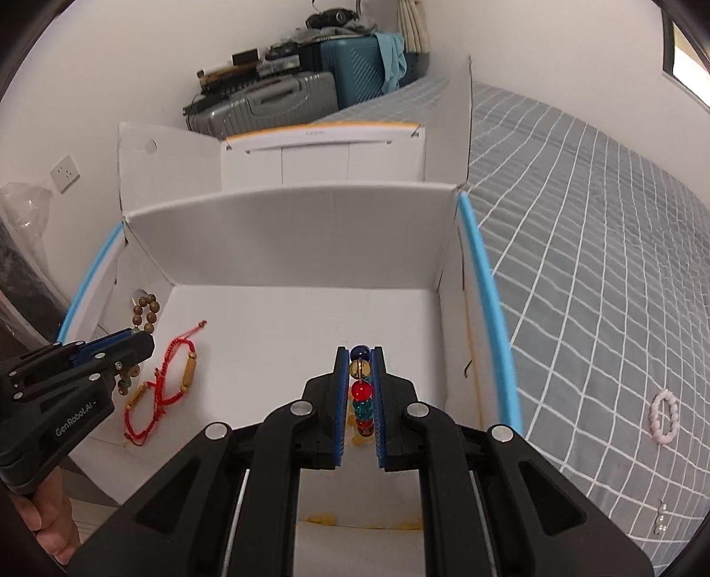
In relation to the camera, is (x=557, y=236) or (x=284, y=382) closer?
(x=284, y=382)

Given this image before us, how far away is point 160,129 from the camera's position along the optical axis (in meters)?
0.23

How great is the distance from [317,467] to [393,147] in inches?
16.25

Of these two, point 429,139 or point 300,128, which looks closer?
point 429,139

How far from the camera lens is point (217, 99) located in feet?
1.79

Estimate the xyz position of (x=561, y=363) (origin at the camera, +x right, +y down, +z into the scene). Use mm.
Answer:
(193, 72, 207)

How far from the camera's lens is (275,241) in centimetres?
23.0

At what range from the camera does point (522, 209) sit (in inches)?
14.57

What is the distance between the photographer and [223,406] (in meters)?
0.21

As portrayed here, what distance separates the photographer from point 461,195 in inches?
6.90

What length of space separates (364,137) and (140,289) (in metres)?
0.37

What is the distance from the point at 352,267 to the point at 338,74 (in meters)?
0.81

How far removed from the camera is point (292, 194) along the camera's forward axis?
0.628 ft

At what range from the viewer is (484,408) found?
115mm

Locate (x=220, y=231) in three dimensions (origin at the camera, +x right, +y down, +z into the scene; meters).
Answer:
(-0.130, -0.053, 0.221)

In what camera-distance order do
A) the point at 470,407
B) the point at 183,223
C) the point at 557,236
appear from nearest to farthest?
the point at 470,407 → the point at 183,223 → the point at 557,236

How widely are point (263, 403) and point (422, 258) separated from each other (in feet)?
0.61

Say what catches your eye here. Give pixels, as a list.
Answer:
- multicoloured glass bead bracelet (360, 391)
- wall socket (65, 171)
- grey checked bedspread (599, 266)
- pink bead ring (664, 416)
- red cord bracelet (167, 382)
